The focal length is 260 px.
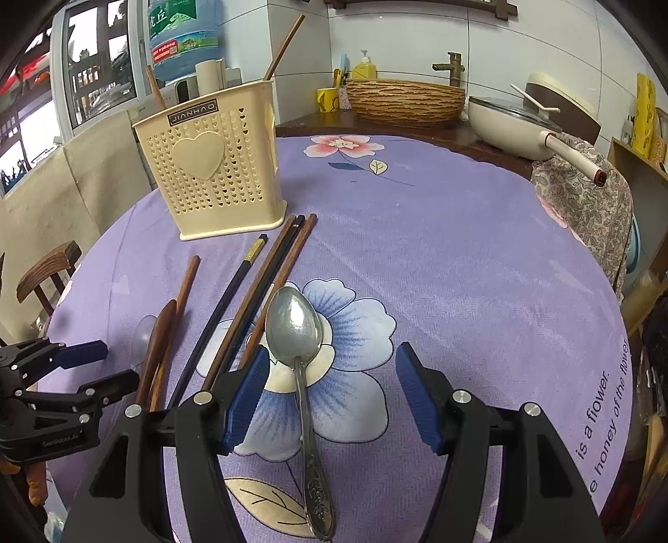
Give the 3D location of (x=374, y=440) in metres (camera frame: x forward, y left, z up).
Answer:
(0.119, -0.022, -0.086)

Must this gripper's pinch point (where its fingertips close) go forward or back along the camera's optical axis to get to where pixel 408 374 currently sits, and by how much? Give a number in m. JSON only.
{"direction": "back", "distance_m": 0.032}

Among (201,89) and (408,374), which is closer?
(408,374)

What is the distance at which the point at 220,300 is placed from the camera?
0.634ft

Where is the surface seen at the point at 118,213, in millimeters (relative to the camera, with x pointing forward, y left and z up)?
(724, 853, 271)

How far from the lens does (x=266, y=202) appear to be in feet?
0.81

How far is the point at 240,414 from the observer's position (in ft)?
0.24

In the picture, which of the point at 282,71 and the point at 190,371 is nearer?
the point at 190,371

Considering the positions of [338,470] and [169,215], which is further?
[169,215]

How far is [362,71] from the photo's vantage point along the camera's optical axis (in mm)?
770

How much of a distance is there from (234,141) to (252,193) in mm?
60

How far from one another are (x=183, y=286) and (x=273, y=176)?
0.454ft

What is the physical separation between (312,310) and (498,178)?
1.202 ft

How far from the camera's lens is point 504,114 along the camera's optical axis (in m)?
0.40

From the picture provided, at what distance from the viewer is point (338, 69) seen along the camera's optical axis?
80.9 cm

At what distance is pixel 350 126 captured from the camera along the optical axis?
633 mm

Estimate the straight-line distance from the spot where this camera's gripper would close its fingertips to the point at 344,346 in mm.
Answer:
36

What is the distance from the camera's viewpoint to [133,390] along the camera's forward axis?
13.3 centimetres

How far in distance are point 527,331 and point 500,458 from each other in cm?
9.7

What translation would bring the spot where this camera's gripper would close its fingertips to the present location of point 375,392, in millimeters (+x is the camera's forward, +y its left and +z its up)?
(10, -23, -28)

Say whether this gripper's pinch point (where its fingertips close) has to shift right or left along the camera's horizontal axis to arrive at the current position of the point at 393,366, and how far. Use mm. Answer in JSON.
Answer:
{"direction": "right", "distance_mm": 36}

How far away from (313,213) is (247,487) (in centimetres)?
25.5

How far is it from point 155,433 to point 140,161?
1.12 meters

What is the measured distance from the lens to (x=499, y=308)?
6.57 inches

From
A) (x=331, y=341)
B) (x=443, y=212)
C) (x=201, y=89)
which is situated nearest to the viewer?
(x=331, y=341)

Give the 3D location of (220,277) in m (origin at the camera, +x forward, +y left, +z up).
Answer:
(0.218, 0.103, 0.004)

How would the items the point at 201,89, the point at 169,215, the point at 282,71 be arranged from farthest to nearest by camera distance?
the point at 282,71, the point at 201,89, the point at 169,215
